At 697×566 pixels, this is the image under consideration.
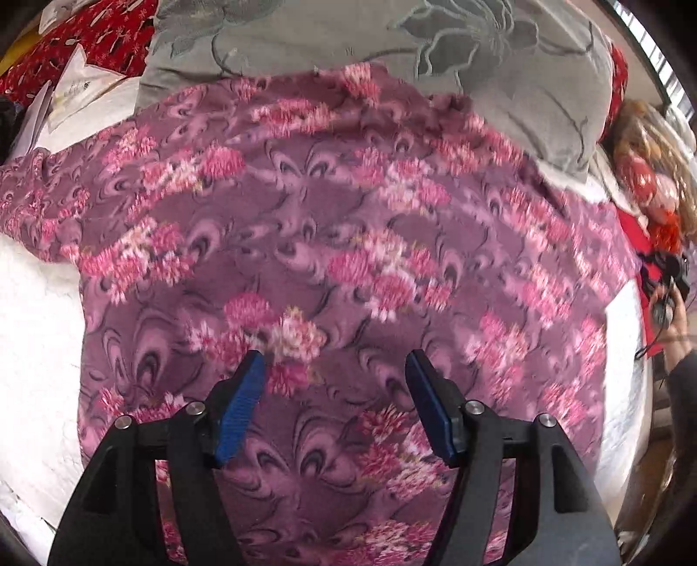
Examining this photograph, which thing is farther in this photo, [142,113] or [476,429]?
[142,113]

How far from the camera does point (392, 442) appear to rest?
121mm

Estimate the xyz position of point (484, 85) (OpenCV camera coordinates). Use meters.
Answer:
(0.161, -0.222, 0.199)

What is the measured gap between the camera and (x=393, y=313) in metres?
0.15

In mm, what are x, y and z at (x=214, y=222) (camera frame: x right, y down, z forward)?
(-76, -40, 149)

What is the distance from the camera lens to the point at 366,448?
118mm

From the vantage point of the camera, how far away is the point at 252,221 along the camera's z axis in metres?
0.15

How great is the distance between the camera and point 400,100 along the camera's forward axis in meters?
0.21

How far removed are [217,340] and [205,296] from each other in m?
0.03

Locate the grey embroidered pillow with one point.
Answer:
[392,53]

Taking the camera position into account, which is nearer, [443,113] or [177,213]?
[177,213]

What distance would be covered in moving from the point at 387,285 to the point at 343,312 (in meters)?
0.03

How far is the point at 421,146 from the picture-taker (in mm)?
208

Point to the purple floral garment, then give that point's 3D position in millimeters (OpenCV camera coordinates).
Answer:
(348, 261), at (6, -15, 154)

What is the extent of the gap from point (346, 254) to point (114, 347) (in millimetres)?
150

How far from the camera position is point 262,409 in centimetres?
11.7

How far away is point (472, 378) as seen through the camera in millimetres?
137

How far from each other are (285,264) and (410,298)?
7.4 cm

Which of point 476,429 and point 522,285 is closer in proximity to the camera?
point 476,429
